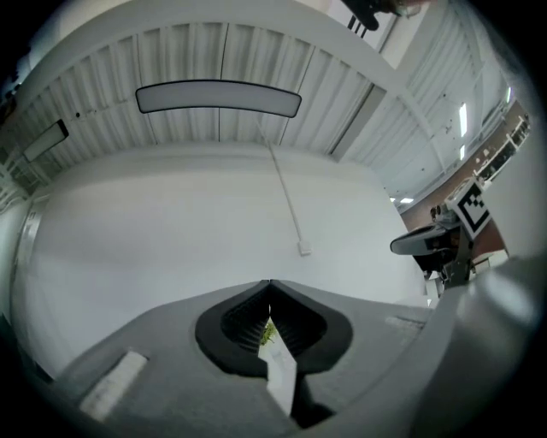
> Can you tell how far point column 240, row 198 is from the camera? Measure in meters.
0.961 meters, roughly.
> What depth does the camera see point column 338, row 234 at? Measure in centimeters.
Close to 103.4 centimeters.
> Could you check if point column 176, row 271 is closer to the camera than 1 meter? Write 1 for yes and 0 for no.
1
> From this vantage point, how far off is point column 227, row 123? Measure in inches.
The depth is 44.8 inches.
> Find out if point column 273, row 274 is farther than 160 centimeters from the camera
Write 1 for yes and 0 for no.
0
